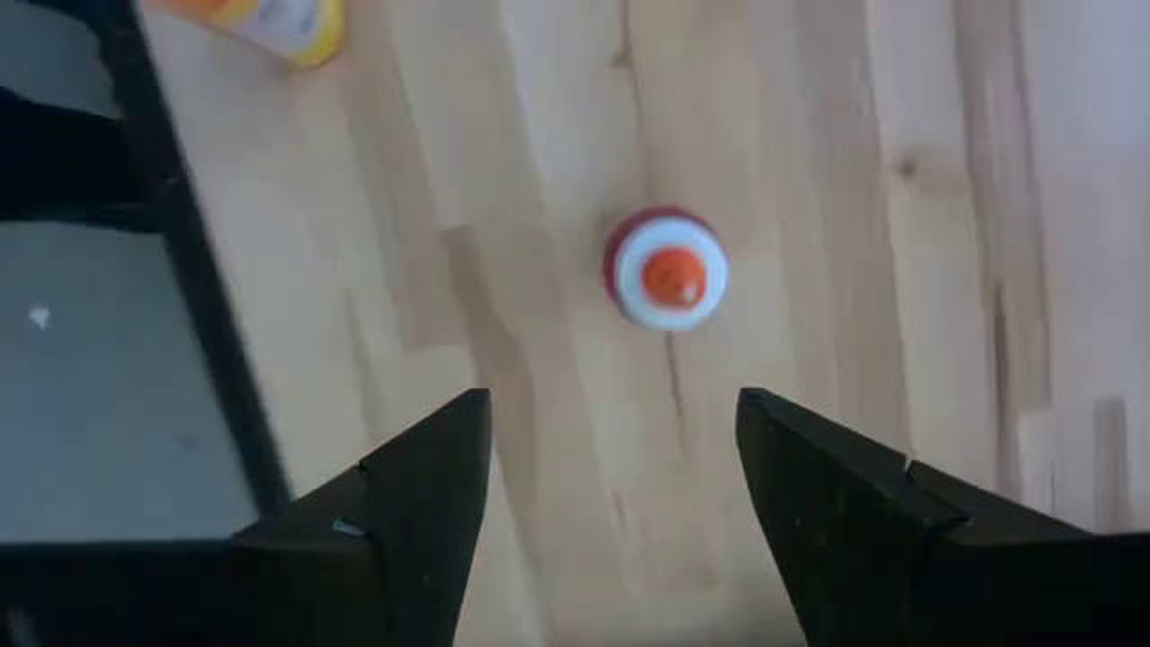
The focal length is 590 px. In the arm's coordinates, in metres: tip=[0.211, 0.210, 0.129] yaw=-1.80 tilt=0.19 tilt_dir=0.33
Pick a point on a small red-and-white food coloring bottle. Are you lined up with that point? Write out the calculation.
Small red-and-white food coloring bottle: pixel (665, 270)
Where the gripper would land: (633, 301)
Offset right in the picture ≈ 0.008 m
Offset up in the picture ≈ 0.024 m
Picture right, in the arm's axes = (cos(yaw), sin(yaw)) = (cos(-1.80), sin(-1.80)) = (-0.227, -0.974)
Picture up, in the arm's axes = (-sin(yaw), cos(yaw)) = (0.974, -0.227)
Move = offset right · picture right + offset up · picture up = 0.008 · (-0.227, -0.974) + 0.024 · (0.974, -0.227) = (0.022, -0.013) m
Target = tip + move = (0.211, 0.210) + (0.022, -0.013) = (0.233, 0.197) m
Length of the move = √(0.022² + (-0.013)²) = 0.026 m
Lined up (within 0.02 m)? 0.026 ≥ 0.02, so no
